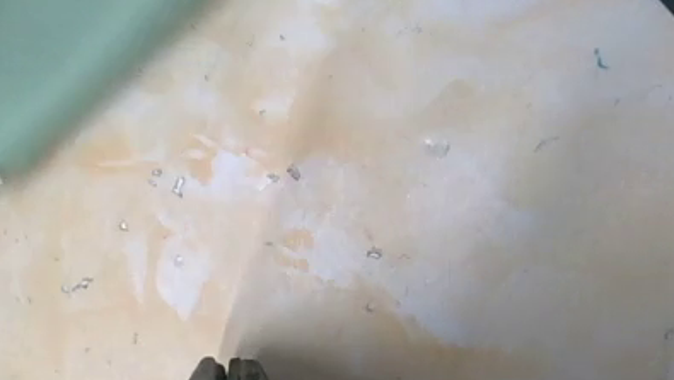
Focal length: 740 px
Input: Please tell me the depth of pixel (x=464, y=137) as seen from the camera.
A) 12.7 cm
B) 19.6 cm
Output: A)
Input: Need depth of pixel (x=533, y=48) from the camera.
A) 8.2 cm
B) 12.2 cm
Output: B)
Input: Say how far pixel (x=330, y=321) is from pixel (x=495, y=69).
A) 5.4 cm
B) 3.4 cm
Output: A)
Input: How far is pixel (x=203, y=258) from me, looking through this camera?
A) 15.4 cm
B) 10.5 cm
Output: A)
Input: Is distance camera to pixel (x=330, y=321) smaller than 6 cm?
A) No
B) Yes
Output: A)
